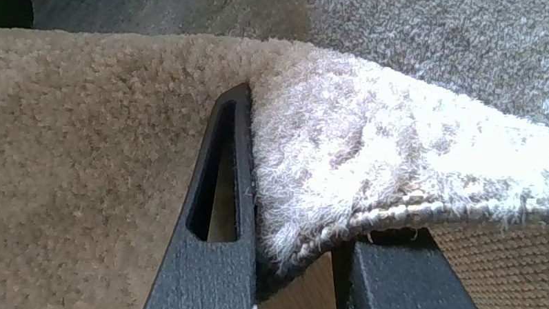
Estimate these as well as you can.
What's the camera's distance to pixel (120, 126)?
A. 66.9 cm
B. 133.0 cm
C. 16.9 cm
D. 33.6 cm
C

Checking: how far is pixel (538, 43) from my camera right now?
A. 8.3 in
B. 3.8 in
A

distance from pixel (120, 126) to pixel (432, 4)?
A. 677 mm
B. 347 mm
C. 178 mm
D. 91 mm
C

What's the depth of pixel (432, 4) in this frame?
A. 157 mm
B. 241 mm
B

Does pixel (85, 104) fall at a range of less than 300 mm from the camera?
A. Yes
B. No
A

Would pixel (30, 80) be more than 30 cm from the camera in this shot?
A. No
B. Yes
A

